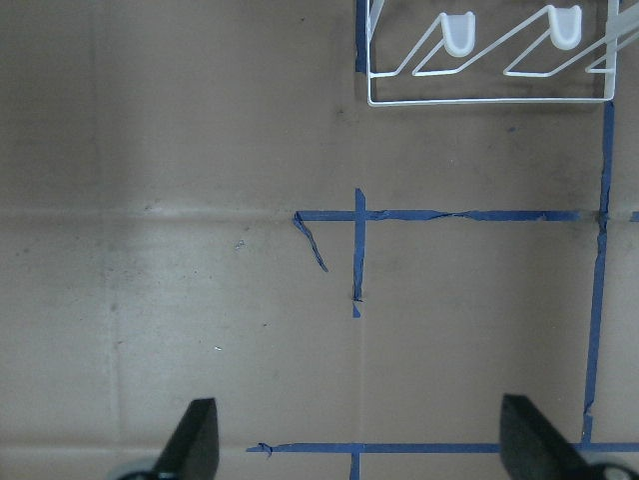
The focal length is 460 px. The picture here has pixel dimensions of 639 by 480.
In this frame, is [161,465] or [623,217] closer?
[161,465]

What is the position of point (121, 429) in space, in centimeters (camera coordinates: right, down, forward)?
(-20.7, 19.6, 47.9)

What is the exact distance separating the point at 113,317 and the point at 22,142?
0.624ft

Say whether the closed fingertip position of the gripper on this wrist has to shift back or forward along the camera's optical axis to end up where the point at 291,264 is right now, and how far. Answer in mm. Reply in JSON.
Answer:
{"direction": "forward", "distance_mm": 300}

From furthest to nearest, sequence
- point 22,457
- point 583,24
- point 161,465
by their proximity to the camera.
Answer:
point 22,457
point 583,24
point 161,465

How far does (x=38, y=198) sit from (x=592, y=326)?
22.20 inches

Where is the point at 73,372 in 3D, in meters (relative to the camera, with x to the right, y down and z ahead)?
(-0.253, 0.135, 0.472)

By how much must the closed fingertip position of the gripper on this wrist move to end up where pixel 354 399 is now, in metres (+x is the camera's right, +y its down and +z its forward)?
(0.022, 0.105, 0.315)

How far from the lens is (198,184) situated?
1.479ft

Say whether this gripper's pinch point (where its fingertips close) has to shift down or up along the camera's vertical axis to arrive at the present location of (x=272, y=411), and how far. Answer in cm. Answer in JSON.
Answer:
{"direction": "down", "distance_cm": 11.8}

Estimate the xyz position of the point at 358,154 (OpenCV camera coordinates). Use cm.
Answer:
(3.6, -8.2, 44.8)

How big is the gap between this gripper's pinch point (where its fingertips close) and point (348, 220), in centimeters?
30.5

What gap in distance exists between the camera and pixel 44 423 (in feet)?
1.571

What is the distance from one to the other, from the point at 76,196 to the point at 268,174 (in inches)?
7.41

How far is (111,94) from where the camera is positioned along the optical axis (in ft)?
1.447

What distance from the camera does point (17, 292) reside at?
0.463 m

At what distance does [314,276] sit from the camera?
461 millimetres

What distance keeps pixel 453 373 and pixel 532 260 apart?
138 mm

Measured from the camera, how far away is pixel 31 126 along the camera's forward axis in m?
0.444

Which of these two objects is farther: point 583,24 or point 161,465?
point 583,24

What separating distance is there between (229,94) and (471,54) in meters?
0.231

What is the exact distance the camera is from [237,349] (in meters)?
0.469

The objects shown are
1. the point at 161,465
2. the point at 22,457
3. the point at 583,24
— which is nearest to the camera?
the point at 161,465

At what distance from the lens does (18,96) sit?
44.1cm

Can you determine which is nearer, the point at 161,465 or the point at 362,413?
the point at 161,465

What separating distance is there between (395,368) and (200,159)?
11.19 inches

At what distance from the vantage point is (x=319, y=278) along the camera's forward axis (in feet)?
1.513
